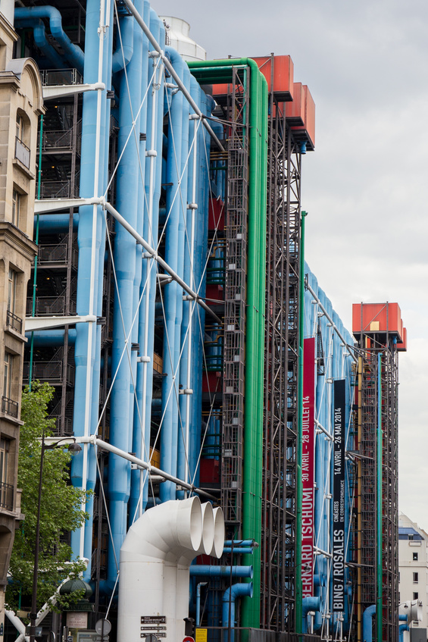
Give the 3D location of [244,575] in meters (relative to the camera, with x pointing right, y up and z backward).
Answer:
(1.78, -14.99, -69.13)

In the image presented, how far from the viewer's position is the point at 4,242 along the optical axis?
41.8 meters

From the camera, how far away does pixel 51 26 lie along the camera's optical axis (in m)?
58.8

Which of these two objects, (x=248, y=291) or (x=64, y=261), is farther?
(x=248, y=291)

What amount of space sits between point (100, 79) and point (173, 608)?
26.3 metres

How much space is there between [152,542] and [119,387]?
8.77 m

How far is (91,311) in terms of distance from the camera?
55.9m

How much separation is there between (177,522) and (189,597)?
53.1ft

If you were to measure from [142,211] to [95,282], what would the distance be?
7921 millimetres

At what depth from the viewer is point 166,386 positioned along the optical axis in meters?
69.0

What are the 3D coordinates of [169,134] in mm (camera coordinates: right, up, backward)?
(-2752, 11478, -71707)

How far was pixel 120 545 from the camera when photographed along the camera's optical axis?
191 ft

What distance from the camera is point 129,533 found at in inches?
2180

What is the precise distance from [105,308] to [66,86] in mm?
11638

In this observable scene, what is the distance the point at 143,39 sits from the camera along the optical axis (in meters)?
64.4

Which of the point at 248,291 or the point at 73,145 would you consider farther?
the point at 248,291

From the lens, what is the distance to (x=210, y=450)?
2979 inches

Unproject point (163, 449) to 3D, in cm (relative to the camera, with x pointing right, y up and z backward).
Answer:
(-292, -741, -6735)

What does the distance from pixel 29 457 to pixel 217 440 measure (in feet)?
107

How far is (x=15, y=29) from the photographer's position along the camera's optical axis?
61.3m
